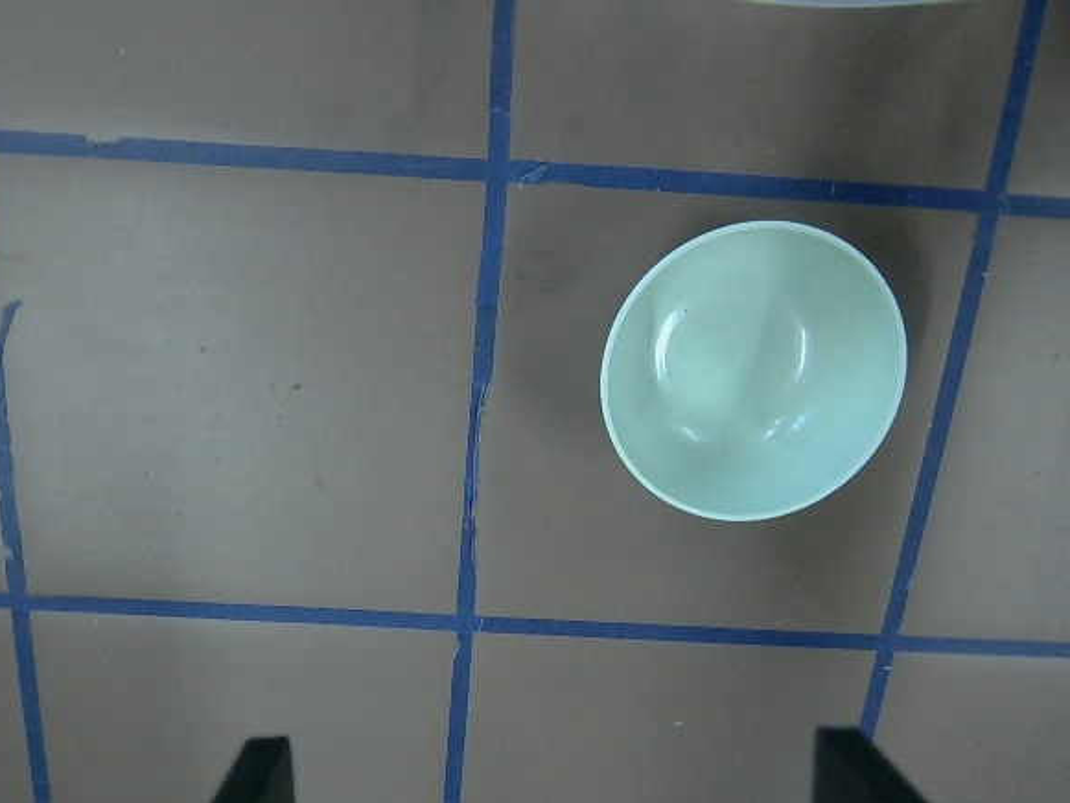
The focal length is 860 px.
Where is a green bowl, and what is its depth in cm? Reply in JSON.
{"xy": [752, 378], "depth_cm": 43.1}
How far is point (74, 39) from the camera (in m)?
0.385
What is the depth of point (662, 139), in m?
0.400
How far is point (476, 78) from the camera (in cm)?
39.1
